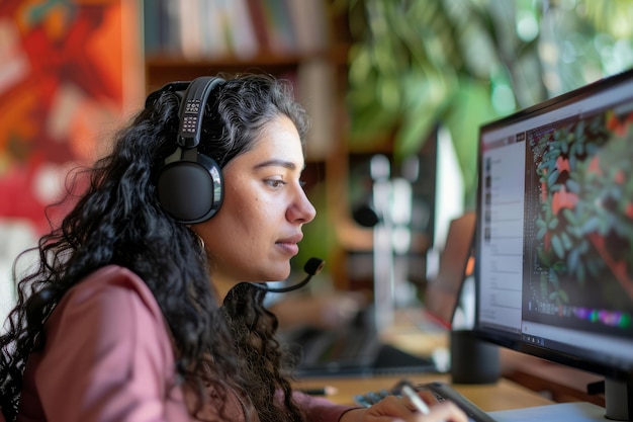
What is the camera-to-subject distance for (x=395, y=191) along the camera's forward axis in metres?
2.29

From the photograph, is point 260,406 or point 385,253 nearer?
point 260,406

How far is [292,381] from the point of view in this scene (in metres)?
1.11

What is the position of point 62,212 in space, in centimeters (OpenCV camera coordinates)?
(-44, 0, 119)

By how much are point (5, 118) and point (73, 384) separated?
2.12 m

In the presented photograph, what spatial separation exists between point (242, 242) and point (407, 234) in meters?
1.43

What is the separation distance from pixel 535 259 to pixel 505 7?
122cm

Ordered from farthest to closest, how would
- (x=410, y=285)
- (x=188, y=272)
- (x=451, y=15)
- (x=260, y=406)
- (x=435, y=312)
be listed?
(x=410, y=285), (x=451, y=15), (x=435, y=312), (x=260, y=406), (x=188, y=272)

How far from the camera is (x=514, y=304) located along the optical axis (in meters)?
0.97

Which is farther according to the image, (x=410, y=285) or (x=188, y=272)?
(x=410, y=285)

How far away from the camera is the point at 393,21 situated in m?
2.26

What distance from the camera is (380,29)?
7.73 feet

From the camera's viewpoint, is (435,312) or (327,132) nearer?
(435,312)

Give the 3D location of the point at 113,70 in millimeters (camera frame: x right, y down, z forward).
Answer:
(-750, -520, 2535)

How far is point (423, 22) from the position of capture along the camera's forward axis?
2.27 meters

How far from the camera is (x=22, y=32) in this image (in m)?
2.50

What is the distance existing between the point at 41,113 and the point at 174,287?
2016 millimetres

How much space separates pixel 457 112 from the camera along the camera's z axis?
2.21 m

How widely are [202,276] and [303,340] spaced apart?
3.47 ft

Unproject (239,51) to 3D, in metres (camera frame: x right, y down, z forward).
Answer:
(-0.29, -0.59, 2.54)

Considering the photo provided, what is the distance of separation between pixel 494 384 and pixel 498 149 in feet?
1.50

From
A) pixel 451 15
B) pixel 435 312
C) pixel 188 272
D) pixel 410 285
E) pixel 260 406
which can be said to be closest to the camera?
pixel 188 272

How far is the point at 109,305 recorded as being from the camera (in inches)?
25.3
